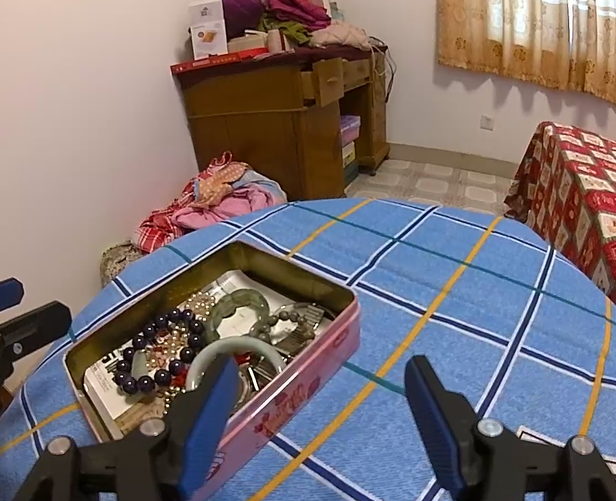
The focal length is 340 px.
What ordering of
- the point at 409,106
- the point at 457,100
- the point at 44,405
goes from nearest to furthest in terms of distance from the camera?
the point at 44,405
the point at 457,100
the point at 409,106

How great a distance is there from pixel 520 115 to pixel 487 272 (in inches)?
78.08

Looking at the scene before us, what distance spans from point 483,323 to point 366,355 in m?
0.10

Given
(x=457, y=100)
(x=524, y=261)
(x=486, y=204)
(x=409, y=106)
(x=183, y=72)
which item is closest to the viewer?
(x=524, y=261)

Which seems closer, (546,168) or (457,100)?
(546,168)

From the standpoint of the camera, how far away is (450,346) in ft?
0.78

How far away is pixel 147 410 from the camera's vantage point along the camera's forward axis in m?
0.21

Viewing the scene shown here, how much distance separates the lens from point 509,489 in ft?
0.14

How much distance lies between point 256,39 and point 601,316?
1399 mm

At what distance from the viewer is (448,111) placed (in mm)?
1898

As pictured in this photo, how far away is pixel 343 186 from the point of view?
157.0 centimetres

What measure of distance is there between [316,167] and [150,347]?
3.761ft

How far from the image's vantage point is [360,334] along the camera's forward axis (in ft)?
0.86

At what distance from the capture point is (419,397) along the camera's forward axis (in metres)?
0.09

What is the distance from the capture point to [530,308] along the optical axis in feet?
0.80

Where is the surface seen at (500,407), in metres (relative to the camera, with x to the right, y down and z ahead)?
(0.132, 0.105, 0.186)

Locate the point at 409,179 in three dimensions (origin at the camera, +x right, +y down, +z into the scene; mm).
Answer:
(607, -433, 1955)

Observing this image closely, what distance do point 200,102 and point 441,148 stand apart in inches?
61.20

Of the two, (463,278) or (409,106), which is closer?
(463,278)

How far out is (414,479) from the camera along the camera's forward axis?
6.29 inches

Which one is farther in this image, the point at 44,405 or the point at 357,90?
the point at 357,90

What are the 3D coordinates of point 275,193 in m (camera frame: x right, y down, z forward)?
(-0.123, -0.213, 1.251)

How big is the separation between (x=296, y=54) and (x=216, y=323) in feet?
3.36
